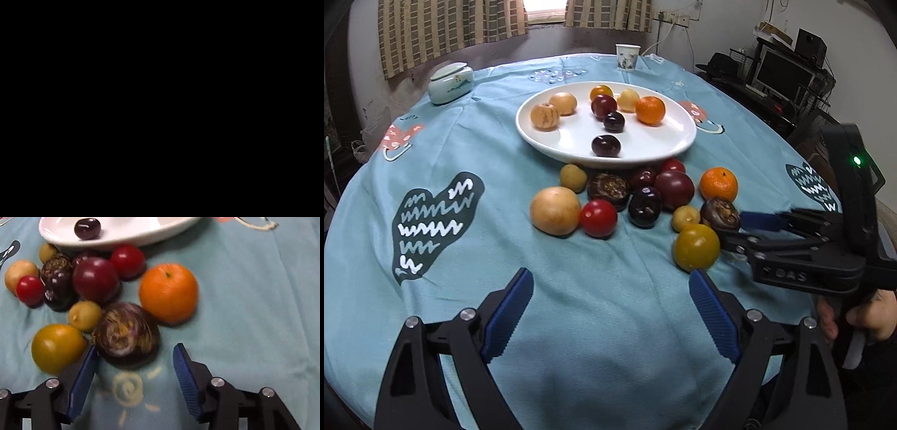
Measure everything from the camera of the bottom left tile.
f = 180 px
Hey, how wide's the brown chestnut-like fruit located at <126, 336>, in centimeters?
I'd estimate 4.3 cm.
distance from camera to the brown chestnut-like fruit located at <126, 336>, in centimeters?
Roughly 11.0 cm from the viewpoint.
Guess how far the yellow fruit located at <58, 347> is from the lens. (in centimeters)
The depth is 10.9 cm.
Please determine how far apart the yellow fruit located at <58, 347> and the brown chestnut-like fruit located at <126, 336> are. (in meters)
Roughly 0.047 m.
